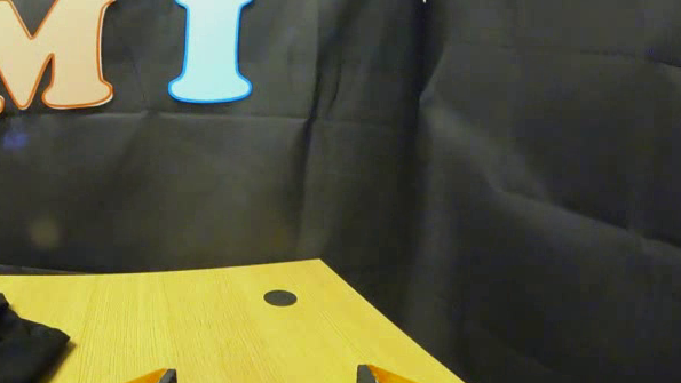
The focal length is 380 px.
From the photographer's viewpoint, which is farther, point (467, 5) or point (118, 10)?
point (467, 5)

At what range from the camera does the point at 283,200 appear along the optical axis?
2.642 ft

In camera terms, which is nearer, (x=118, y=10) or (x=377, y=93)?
(x=118, y=10)

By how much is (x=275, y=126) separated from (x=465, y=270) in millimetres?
556

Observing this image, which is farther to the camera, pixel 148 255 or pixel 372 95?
pixel 372 95

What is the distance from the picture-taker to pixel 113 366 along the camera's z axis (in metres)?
0.325

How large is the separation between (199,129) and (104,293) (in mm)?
404

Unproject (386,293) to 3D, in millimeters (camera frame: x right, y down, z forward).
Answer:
(132, 304, 982)

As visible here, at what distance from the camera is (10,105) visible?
53.5cm

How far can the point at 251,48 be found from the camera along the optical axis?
0.720 m

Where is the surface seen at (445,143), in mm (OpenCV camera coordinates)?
(254, -133, 874)

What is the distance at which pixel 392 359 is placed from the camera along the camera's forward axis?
42.7cm

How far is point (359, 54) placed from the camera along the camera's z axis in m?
0.815

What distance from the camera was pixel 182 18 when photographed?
0.655 metres

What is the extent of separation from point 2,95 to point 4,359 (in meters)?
0.618

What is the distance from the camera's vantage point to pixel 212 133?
0.721 meters

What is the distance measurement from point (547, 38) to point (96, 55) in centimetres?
90.8

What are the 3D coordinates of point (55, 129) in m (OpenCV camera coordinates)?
(-0.555, -0.165, 0.590)

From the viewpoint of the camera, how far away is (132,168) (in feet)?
2.200

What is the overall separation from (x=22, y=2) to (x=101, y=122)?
1.318 ft

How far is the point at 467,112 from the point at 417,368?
2.083 ft
